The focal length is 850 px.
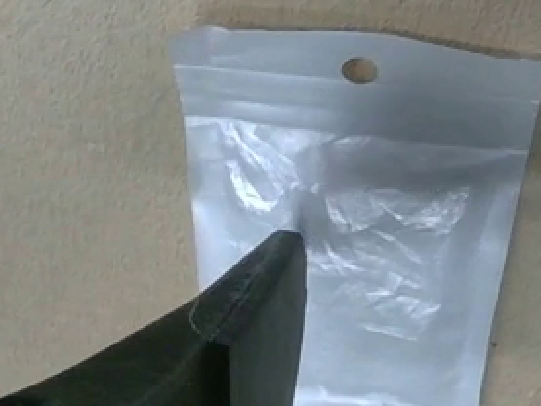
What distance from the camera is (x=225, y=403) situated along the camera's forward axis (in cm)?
9.6

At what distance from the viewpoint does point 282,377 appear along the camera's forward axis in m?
0.128

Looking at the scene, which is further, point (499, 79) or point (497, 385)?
point (497, 385)

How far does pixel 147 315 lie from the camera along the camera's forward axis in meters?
0.186

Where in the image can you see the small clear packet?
[375, 188]

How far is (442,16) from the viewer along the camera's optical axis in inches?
5.10

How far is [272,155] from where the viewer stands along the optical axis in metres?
0.150

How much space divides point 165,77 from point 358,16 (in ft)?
0.114

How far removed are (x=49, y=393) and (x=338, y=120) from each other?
7.3 cm

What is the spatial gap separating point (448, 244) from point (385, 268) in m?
0.013

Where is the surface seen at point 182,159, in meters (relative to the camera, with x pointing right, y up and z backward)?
(-0.015, 0.008, -0.157)

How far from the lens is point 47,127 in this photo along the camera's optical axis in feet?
0.520

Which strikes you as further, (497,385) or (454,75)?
(497,385)

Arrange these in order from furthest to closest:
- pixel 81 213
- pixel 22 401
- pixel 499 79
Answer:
pixel 81 213 > pixel 499 79 > pixel 22 401

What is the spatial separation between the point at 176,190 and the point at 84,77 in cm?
2.6

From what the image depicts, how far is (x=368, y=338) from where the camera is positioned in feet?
0.575

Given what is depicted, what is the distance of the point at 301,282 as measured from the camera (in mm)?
147

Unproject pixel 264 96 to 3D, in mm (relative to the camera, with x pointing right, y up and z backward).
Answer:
(0, 18, -143)
